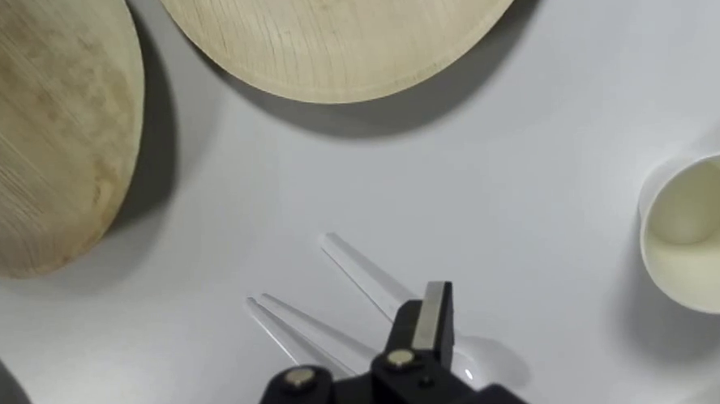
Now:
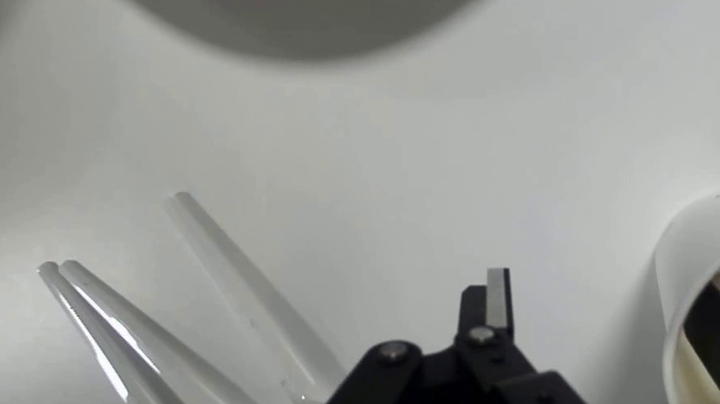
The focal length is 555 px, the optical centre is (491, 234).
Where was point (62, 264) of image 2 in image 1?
[257, 297]
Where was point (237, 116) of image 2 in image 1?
[358, 176]
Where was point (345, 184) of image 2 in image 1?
[433, 205]
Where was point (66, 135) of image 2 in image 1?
[250, 212]
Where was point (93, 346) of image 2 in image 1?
[280, 346]
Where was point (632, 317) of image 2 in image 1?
[634, 250]
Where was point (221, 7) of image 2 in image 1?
[338, 112]
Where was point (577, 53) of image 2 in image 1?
[561, 93]
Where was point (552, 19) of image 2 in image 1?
[542, 76]
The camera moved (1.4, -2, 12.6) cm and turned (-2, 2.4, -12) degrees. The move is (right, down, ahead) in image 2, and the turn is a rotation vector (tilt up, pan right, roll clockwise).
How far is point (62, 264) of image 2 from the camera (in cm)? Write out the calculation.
Match in image 1: (257, 297)
Lens distortion: small
Corrected for the turn = (257, 297) rotated by (2, -2.4, 12) degrees = (224, 225)
Shift in x = 224 - 62 = 162 px
Pixels from centre = 224 - 491 = -267 px
Depth = (focal length * move right - pixels from centre * move ahead) / shift = (555 * 1.4 - (-267) * 12.6) / 162 = (777 - (-3364.2)) / 162 = 4141.2 / 162 = 25.6 cm
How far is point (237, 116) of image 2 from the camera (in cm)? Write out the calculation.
Match in image 1: (358, 176)
Lens distortion: small
Corrected for the turn = (358, 176) rotated by (2, -2.4, 12) degrees = (350, 126)
Shift in x = 350 - 237 = 113 px
Pixels from centre = 350 - 491 = -141 px
Depth = (focal length * move right - pixels from centre * move ahead) / shift = (555 * 1.4 - (-141) * 12.6) / 113 = (777 - (-1776.6)) / 113 = 2553.6 / 113 = 22.6 cm
